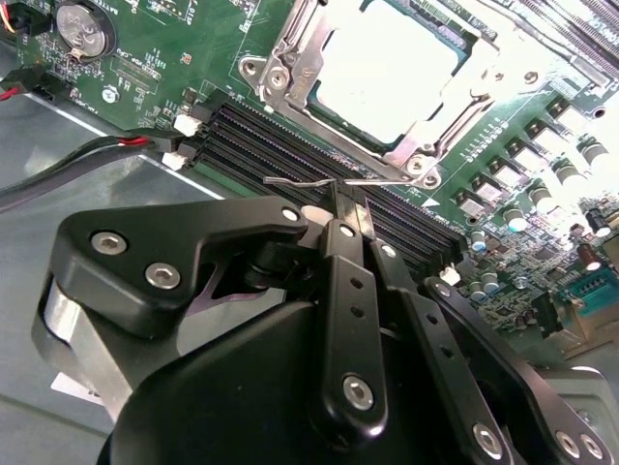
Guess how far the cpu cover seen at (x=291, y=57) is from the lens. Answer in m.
0.147 m
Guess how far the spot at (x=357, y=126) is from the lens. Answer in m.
0.158 m
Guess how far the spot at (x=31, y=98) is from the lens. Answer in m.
0.174 m
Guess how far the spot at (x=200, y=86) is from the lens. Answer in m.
0.167 m
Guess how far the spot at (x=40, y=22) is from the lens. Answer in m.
0.154 m
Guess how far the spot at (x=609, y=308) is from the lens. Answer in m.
0.191 m
